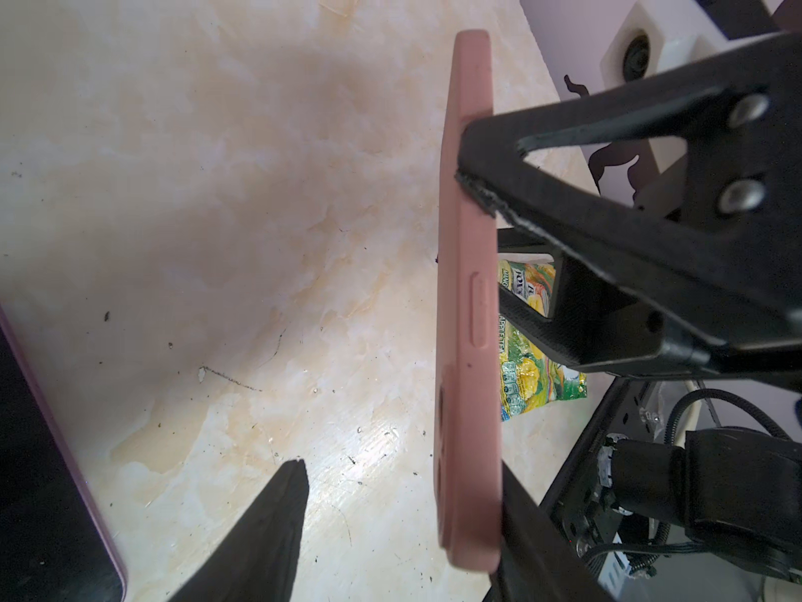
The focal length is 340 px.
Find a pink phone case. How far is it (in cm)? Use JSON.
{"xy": [469, 364], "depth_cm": 7.8}
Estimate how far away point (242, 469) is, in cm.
18.3
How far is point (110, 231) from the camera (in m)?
0.172
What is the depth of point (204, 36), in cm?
21.7
